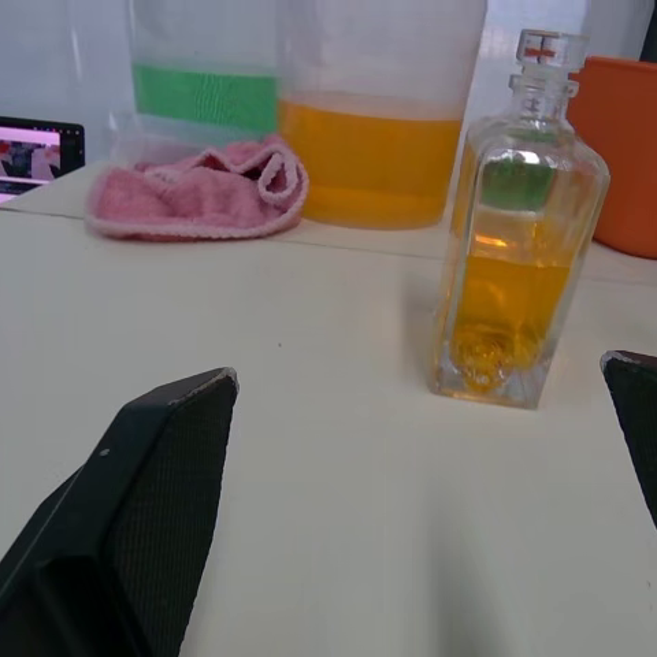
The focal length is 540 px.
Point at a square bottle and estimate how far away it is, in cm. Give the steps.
Location: (516, 233)
Endpoints: (497, 404), (557, 31)
Size in pixels = √((557 - 497)² + (404 - 31)²) = 378 px
True size ≈ 16.1 cm
Depth = focal length · true size / size in pixels = 540 · 16.1 / 378 = 23.0 cm
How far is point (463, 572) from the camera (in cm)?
17.0
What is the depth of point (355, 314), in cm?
32.2
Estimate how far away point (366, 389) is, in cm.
25.5
